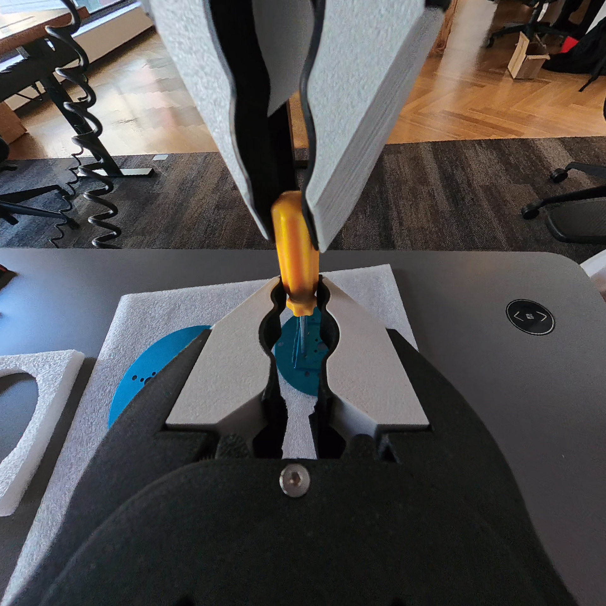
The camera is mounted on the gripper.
Operator: How far does the camera sit from the round control button located at (529,317)?
Robot: about 21.6 cm
Operator: What distance separates the grey counter located at (475,377) from the camera?
Robot: about 19.3 cm
Operator: How far do you reckon the orange-handled screwdriver located at (297,249) is from the point at (192,24)?
Robot: about 6.4 cm
Operator: What's the camera's distance to the orange-handled screwdriver located at (297,249)?
Robot: about 9.7 cm
Operator: How far off is the small blue disc located at (297,366) from whoever took this picture?
Robot: about 20.4 cm
Operator: Let me know the depth of the point at (282,291).
Robot: about 13.0 cm
